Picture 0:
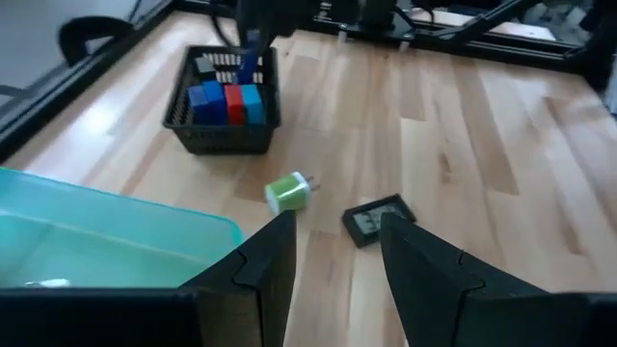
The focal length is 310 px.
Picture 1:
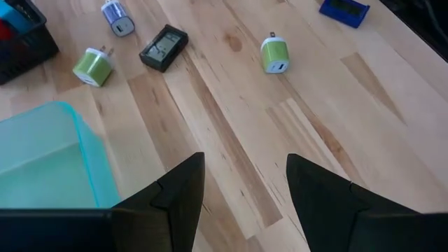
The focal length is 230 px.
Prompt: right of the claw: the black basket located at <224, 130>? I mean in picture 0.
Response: No.

